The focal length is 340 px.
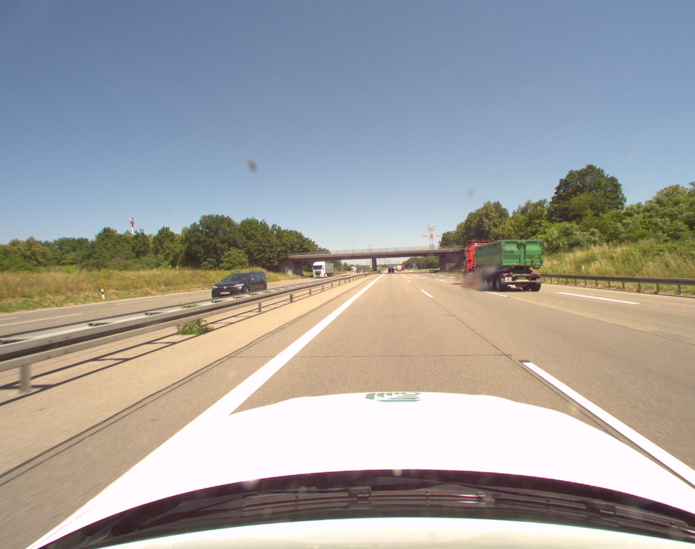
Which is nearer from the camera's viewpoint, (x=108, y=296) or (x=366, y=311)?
(x=366, y=311)

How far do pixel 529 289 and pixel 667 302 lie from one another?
8685 mm

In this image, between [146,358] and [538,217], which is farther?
[538,217]

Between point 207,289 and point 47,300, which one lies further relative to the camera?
point 207,289

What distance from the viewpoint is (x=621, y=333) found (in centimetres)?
685

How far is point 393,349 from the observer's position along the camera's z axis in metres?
6.33

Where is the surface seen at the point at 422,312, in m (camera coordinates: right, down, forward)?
(2.63, 1.27, 11.34)

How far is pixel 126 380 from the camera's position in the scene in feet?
17.3

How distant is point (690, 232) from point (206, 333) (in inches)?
1447

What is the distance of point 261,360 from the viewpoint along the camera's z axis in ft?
19.4

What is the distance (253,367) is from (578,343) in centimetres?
599

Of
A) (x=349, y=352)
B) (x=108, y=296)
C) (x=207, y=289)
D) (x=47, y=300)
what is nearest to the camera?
(x=349, y=352)

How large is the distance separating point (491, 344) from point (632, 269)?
22.4 m

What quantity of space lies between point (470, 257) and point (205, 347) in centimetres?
2396

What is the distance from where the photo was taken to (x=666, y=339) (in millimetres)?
6112

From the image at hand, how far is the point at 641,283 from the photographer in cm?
1727

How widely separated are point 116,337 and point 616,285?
25101 mm

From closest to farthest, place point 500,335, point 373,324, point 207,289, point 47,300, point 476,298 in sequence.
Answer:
point 500,335 → point 373,324 → point 476,298 → point 47,300 → point 207,289

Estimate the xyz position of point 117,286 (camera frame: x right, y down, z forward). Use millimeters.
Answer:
(-21960, 1092, 35896)

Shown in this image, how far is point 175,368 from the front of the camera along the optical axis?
5761 millimetres

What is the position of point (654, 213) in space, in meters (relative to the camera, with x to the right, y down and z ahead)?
(31.61, -6.18, 30.87)

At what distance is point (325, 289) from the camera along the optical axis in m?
25.9

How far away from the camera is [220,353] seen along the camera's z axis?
6652 mm
